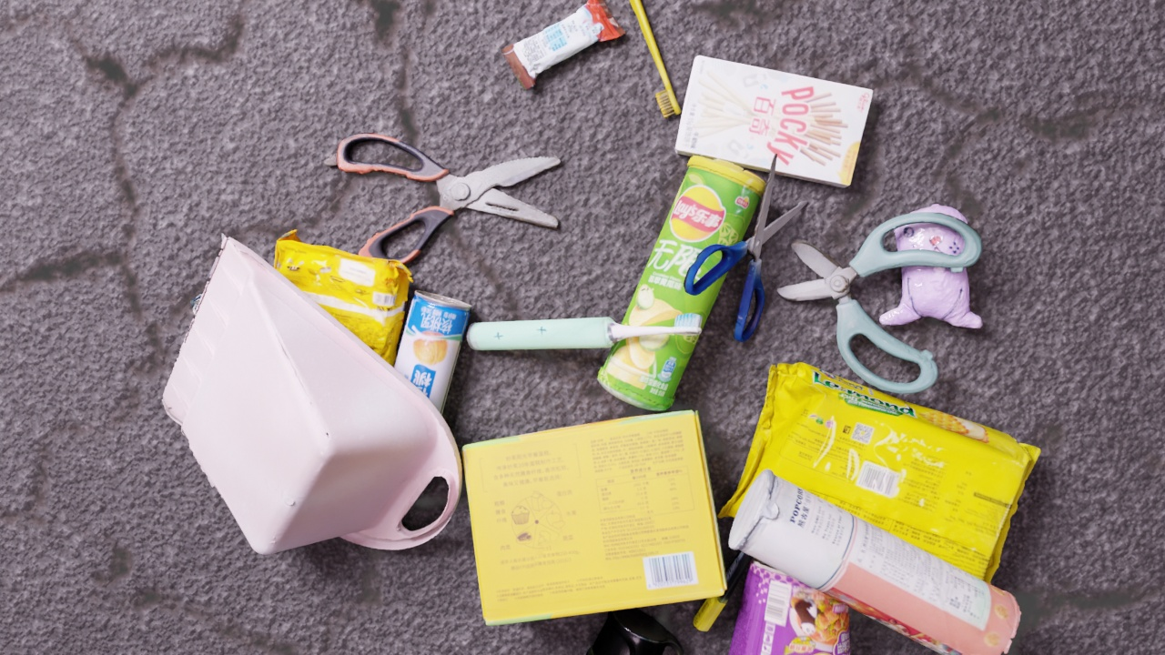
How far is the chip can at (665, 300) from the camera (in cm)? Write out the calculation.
Edges: (731, 163), (627, 404)
Physical span parallel to the image plane ≈ 22.9 cm
Apparent span = √((731 − 627)² + (404 − 163)²) = 262 px
Focal length ≈ 840 px
Distance from the camera = focal length × physical span / apparent span = 840 × 22.9 / 262 = 73.4 cm
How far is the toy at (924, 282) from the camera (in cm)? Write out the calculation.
Edges: (934, 203), (934, 318)
Physical span parallel to the image plane ≈ 10.0 cm
Apparent span = 318 − 203 = 115 px
Distance from the camera = focal length × physical span / apparent span = 840 × 10.0 / 115 = 73.0 cm
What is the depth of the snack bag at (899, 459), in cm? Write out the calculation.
Edges: (752, 437), (1009, 524)
Physical span parallel to the image plane ≈ 23.7 cm
Apparent span = √((1009 − 752)² + (524 − 437)²) = 271 px
Distance from the camera = focal length × physical span / apparent span = 840 × 23.7 / 271 = 73.5 cm
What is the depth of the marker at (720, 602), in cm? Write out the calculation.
Edges: (747, 555), (697, 629)
Physical span parallel to the image plane ≈ 8.0 cm
Apparent span = √((747 − 697)² + (629 − 555)²) = 89 px
Distance from the camera = focal length × physical span / apparent span = 840 × 8.0 / 89 = 75.5 cm
